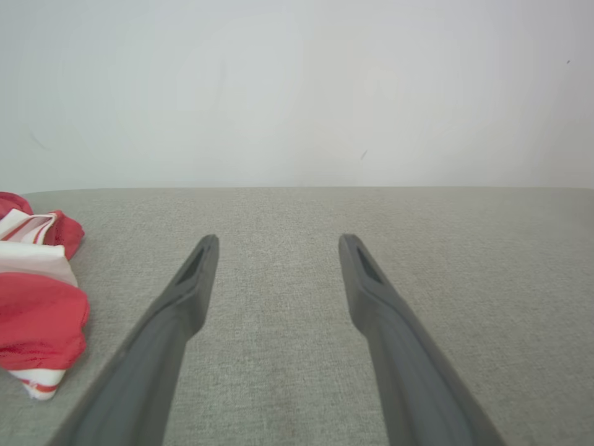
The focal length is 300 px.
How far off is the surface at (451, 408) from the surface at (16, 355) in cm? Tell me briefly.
That's roughly 20.2 cm.
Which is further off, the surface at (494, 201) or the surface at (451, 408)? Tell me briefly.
It would be the surface at (494, 201).
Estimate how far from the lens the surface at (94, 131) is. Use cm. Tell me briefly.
The depth is 49.0 cm.
